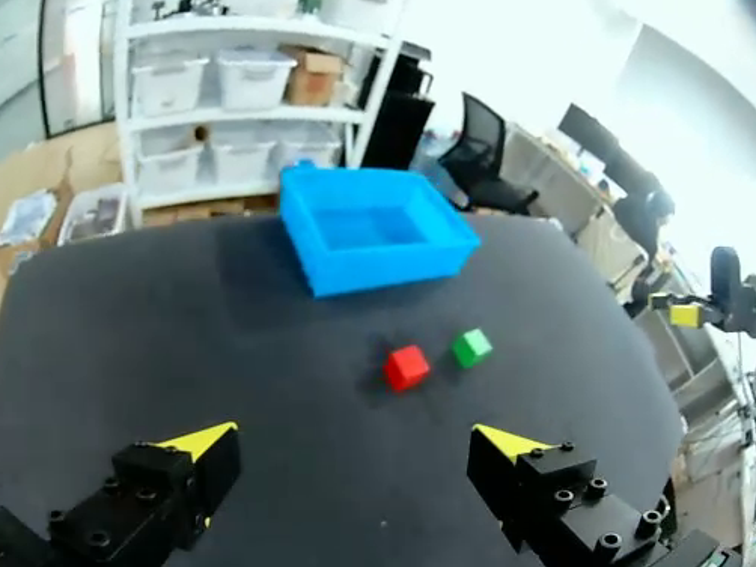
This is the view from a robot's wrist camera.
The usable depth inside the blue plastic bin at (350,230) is 2.6 inches.
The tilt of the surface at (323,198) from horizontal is 85°.
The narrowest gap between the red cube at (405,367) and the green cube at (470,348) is 2.4 inches.
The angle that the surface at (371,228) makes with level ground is 2°.
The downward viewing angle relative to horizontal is 43°.
